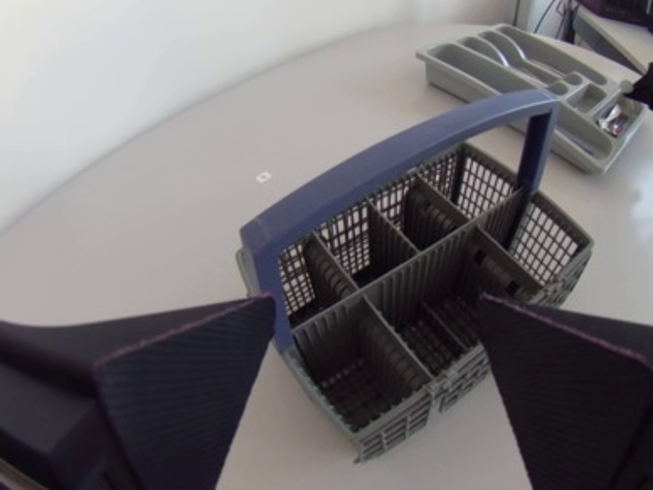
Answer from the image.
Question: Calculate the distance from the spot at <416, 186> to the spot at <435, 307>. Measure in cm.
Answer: 10.6 centimetres

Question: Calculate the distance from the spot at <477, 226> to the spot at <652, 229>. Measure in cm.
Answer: 31.5 centimetres

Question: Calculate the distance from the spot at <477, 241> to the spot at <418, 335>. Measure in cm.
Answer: 9.5 centimetres

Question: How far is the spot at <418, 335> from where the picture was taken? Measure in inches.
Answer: 12.2 inches

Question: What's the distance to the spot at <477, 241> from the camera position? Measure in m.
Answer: 0.273 metres

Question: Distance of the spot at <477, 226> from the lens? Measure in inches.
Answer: 10.5 inches

